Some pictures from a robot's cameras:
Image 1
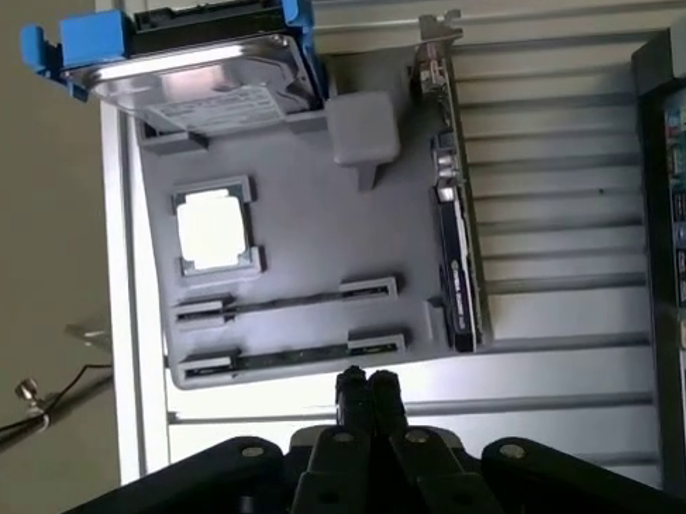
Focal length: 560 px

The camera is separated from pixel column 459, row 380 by 374 mm.
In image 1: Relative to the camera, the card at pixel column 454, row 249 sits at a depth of 288 mm.
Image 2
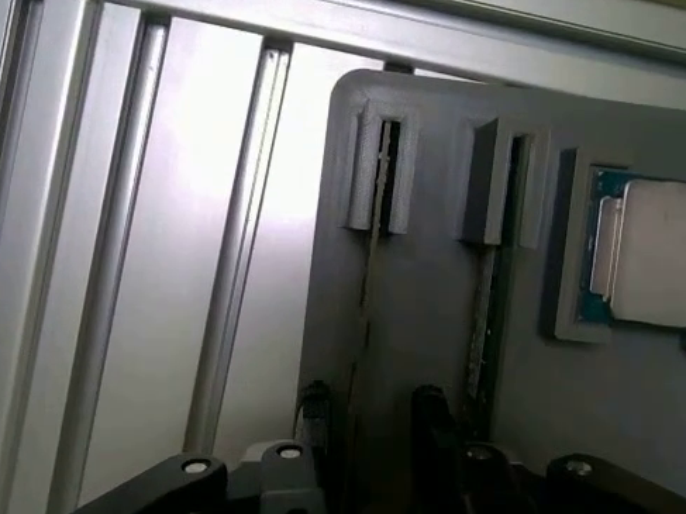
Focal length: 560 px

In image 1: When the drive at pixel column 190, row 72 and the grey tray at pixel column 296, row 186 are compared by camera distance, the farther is the grey tray.
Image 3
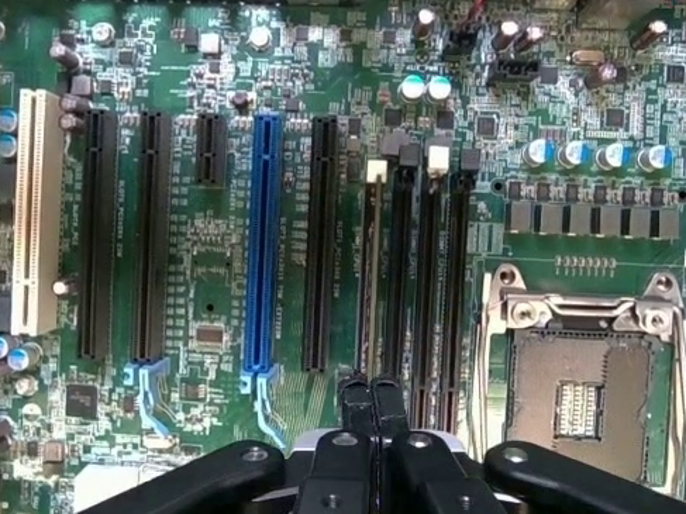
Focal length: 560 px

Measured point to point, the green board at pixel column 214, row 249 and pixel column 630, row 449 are 168 mm apart.
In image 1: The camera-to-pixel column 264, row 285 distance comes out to 361 mm.
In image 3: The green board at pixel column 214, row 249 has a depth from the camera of 203 mm.
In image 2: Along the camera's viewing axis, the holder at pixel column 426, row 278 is 168 mm out.
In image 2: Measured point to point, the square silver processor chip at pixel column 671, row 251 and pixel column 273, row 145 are 122 mm apart.
